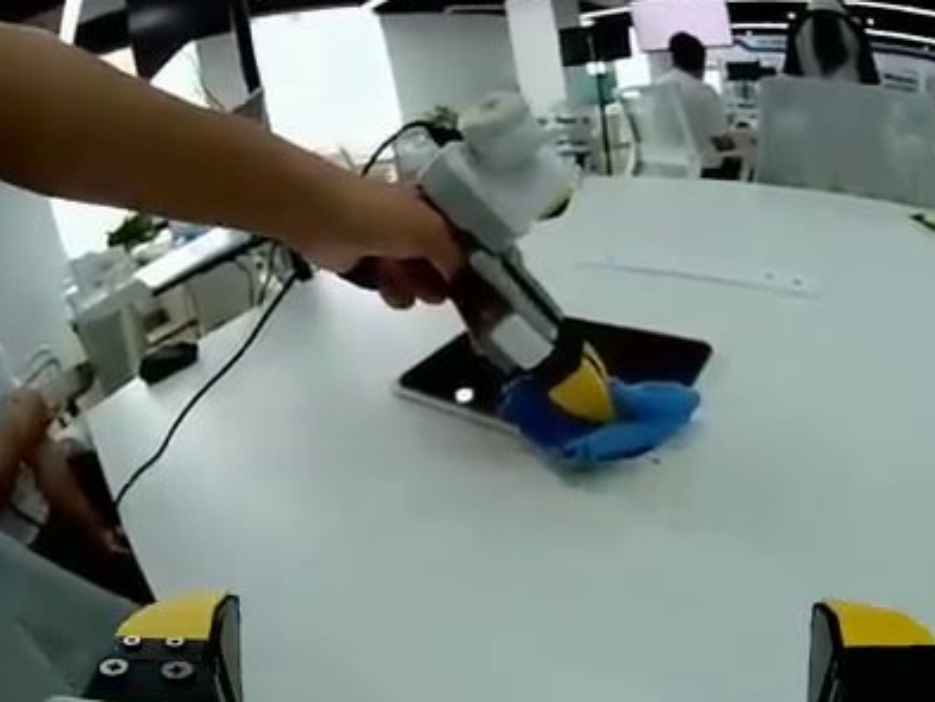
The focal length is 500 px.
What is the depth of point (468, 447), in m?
0.338
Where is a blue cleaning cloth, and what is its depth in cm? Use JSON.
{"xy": [653, 411], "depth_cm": 29.3}
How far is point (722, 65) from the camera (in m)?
3.754
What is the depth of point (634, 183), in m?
1.079
